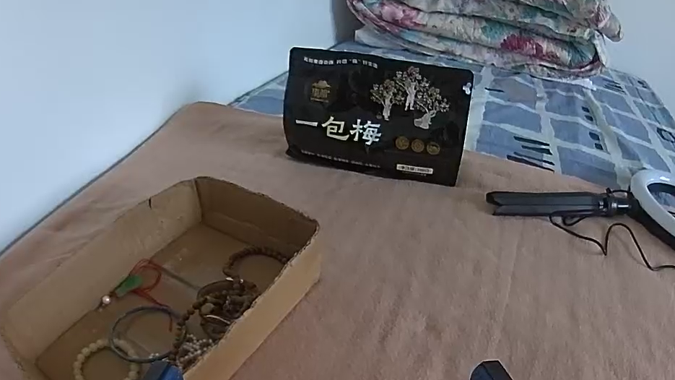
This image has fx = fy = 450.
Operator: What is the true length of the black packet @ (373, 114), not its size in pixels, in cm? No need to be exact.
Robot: 23 centimeters
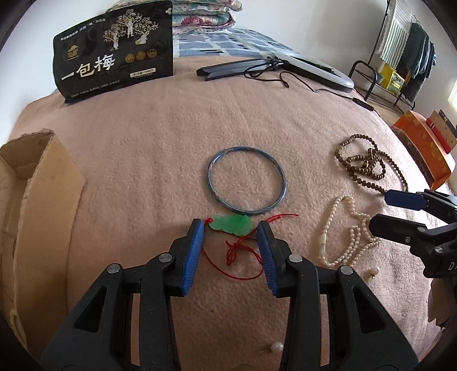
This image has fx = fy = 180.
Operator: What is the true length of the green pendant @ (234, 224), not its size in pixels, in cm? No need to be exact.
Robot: 3 centimeters
